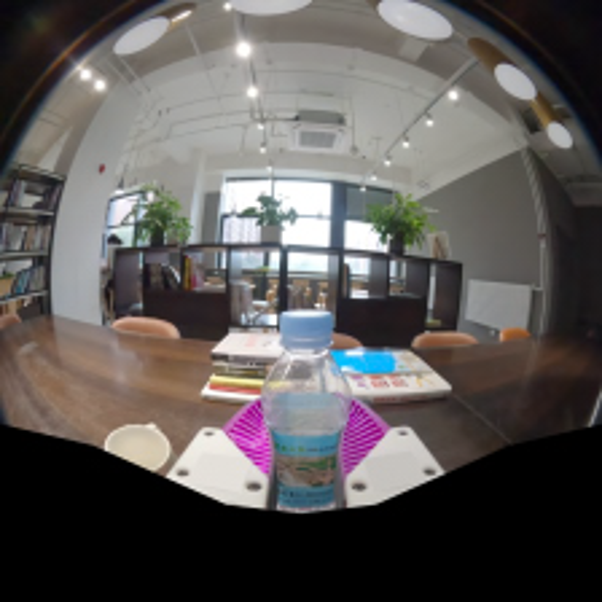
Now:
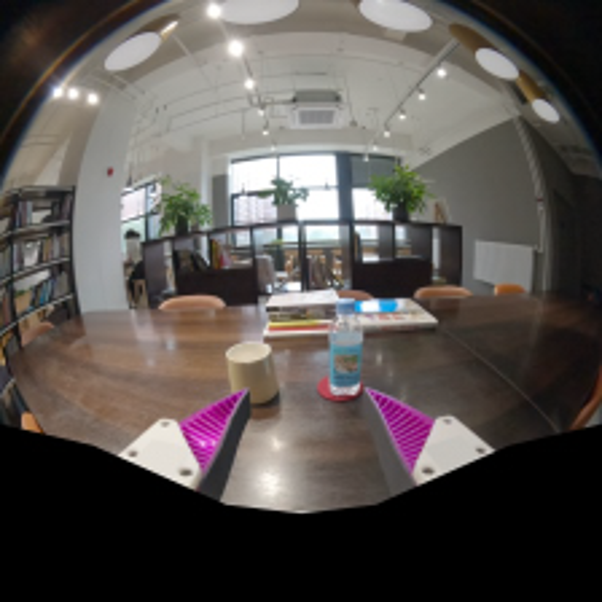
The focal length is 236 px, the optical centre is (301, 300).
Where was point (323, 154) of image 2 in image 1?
[320, 182]
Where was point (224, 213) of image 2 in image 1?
[212, 233]
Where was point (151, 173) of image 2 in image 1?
[146, 180]
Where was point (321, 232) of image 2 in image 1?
[308, 262]
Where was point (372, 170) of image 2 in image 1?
[367, 203]
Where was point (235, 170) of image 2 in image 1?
[229, 189]
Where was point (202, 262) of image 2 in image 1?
[173, 279]
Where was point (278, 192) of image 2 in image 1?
[265, 212]
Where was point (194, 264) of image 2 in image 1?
[165, 281]
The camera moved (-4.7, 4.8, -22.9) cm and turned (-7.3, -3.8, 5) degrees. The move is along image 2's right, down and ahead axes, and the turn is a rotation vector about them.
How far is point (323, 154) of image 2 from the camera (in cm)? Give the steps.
Same point in image 1: (320, 182)
Lens distortion: too large to triangulate
Estimated depth ≈ 563.5 cm
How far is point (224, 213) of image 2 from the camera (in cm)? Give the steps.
Same point in image 1: (212, 233)
Lens distortion: too large to triangulate
Estimated depth ≈ 605.6 cm
